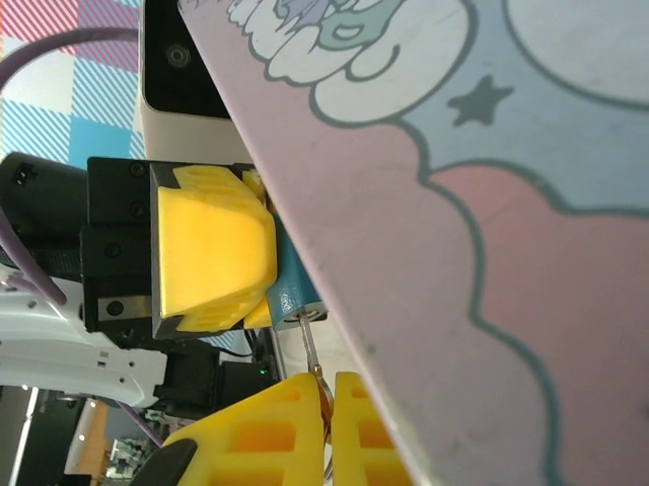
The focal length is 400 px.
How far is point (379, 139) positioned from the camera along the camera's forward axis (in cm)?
6.2

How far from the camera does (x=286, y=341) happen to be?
49.7 cm

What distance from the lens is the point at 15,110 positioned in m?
0.58

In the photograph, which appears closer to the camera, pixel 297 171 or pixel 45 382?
pixel 297 171

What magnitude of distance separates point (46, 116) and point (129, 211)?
23.14 inches

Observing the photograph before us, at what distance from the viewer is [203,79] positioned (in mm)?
151

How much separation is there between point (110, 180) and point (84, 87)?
1.864ft

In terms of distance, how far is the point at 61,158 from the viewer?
24.39 inches

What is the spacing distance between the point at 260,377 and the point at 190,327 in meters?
0.41

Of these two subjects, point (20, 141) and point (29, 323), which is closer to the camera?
point (29, 323)

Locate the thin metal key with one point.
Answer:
(308, 349)

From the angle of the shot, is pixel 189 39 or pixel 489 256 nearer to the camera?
pixel 489 256

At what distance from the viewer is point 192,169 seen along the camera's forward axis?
0.13 meters

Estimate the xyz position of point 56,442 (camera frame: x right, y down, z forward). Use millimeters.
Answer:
(-641, 484, 961)

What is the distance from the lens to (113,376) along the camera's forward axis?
0.41 metres

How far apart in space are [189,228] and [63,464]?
1.25 metres

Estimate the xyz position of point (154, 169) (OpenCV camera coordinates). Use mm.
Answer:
(-50, -23, 120)

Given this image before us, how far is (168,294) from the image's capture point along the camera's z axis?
10.1 centimetres
